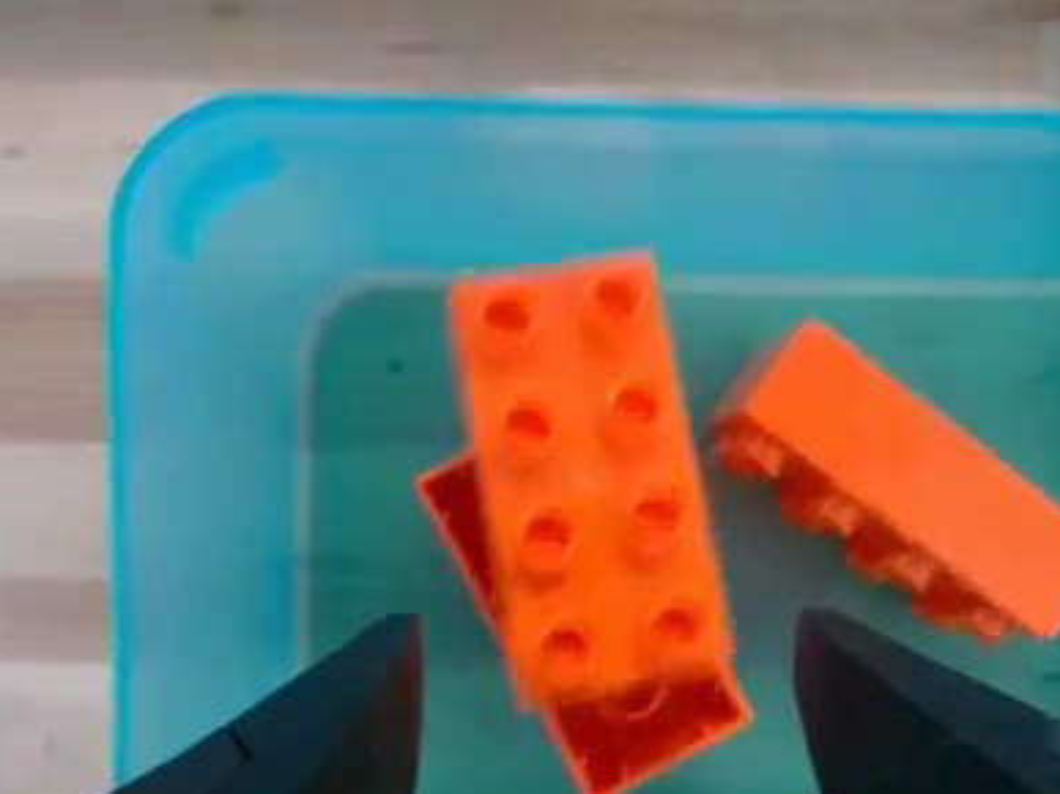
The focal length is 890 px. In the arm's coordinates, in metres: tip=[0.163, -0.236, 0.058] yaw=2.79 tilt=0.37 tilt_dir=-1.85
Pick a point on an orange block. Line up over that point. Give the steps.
Orange block: pixel (576, 414)
Going straight down, the gripper lands at: (615, 633)
Gap right in the picture ≈ -0.004 m
Gap up in the picture ≈ 0.029 m
Picture right, in the arm's axes = (cos(yaw), sin(yaw)) = (cos(2.79), sin(2.79)) = (-0.939, 0.344)
Picture up, in the arm's axes = (-sin(yaw), cos(yaw)) = (-0.344, -0.939)
Move = gap right × picture right + gap up × picture up = -0.004 × (-0.939, 0.344) + 0.029 × (-0.344, -0.939) = (-0.006, -0.029) m
New position = tip + move = (0.163, -0.236) + (-0.006, -0.029) = (0.157, -0.265) m
Length of the move = √((-0.006)² + (-0.029)²) = 0.030 m
Lined up already (within 0.02 m)? 0.030 ≥ 0.02, so no
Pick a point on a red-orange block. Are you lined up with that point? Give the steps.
Red-orange block: pixel (631, 735)
Going straight down, the gripper lands at: (615, 633)
Gap right in the picture ≈ 0.003 m
Gap up in the picture ≈ -0.017 m
Picture right, in the arm's axes = (cos(yaw), sin(yaw)) = (cos(2.79), sin(2.79)) = (-0.939, 0.344)
Picture up, in the arm's axes = (-sin(yaw), cos(yaw)) = (-0.344, -0.939)
Move = gap right × picture right + gap up × picture up = 0.003 × (-0.939, 0.344) + (-0.017) × (-0.344, -0.939) = (0.003, 0.017) m
New position = tip + move = (0.163, -0.236) + (0.003, 0.017) = (0.166, -0.219) m
Length of the move = √(0.003² + 0.017²) = 0.017 m
Lined up (within 0.02 m)? 0.017 < 0.02, so yes
